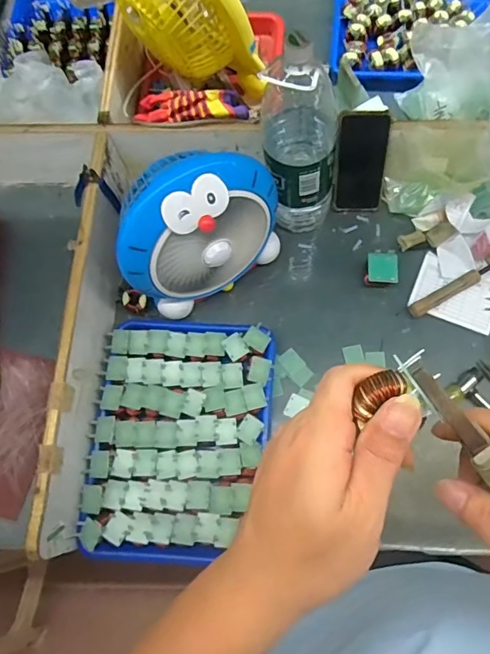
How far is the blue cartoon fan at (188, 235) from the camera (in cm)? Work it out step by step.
Edge pixels: (183, 152), (183, 319)
True span: about 23.3 cm
Apparent span = 319 - 152 = 167 px
Focal length: about 480 px
Depth = focal length * true span / apparent span = 480 * 23.3 / 167 = 67.0 cm
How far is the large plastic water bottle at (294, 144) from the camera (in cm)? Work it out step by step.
Edge pixels: (297, 31), (297, 232)
True span: about 28.3 cm
Apparent span = 232 - 31 = 201 px
Depth = focal length * true span / apparent span = 480 * 28.3 / 201 = 67.6 cm
